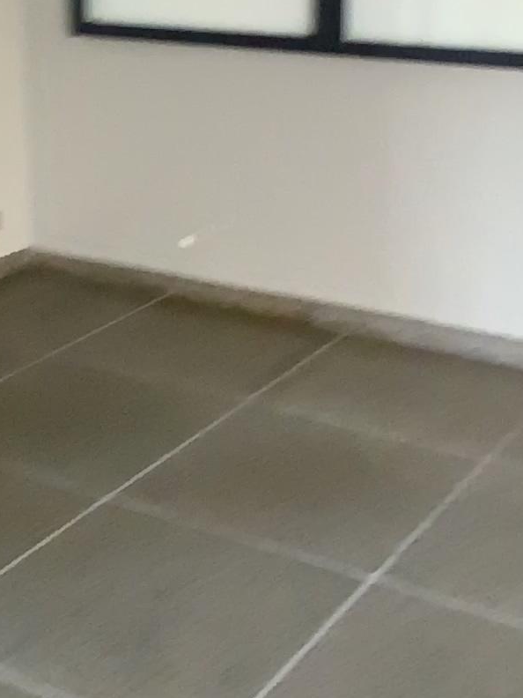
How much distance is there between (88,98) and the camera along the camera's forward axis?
4.80 meters

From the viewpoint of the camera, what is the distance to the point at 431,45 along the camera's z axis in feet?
13.5

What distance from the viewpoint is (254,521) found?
327 centimetres

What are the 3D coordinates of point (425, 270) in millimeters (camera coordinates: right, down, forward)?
(498, -243, 4378)

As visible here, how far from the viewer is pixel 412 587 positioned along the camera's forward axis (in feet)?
9.95

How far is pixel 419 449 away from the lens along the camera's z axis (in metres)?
3.66

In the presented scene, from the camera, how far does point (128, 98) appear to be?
15.5 ft

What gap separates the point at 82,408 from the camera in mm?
3852

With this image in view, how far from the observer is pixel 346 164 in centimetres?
441

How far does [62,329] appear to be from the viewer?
4.43 m
